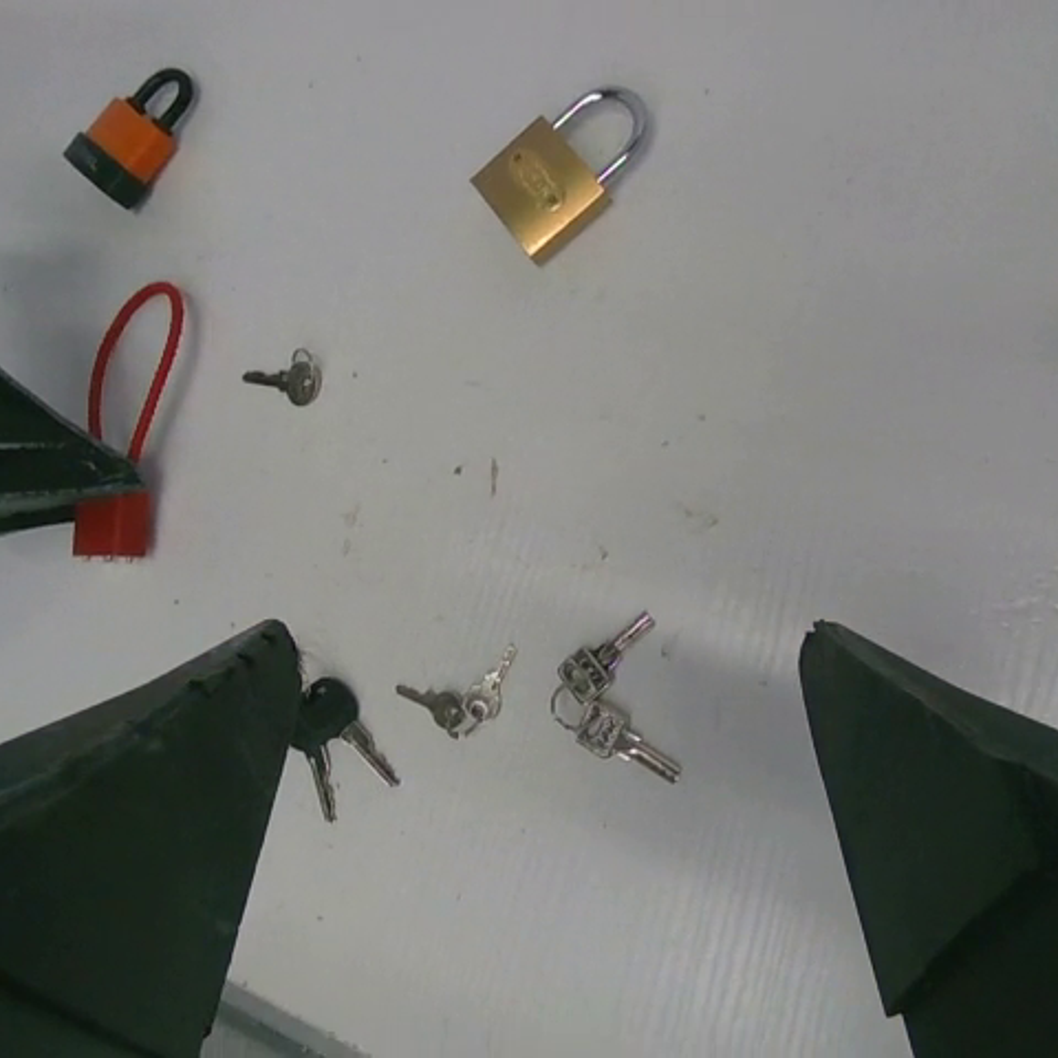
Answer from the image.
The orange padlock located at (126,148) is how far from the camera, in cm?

41.7 cm

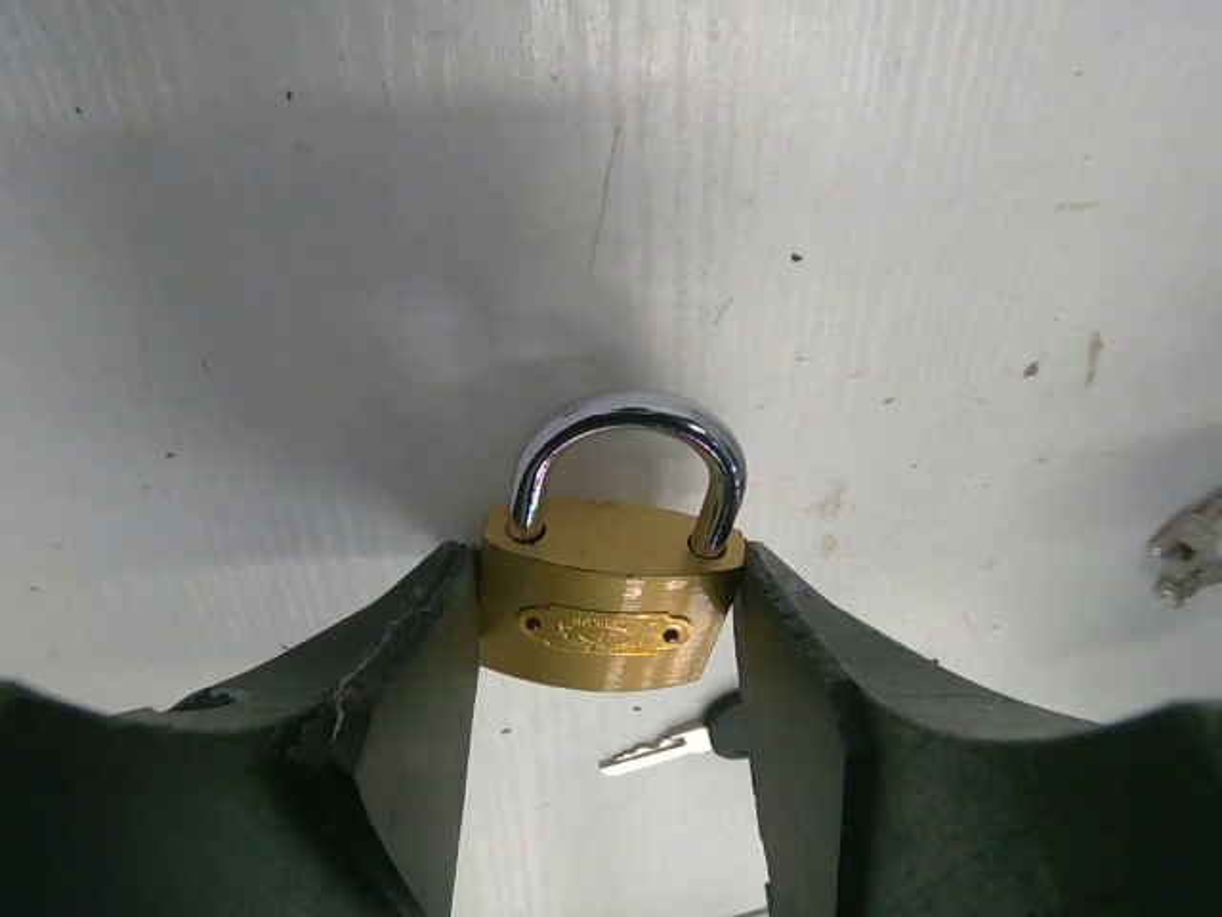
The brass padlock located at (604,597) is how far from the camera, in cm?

12.8 cm

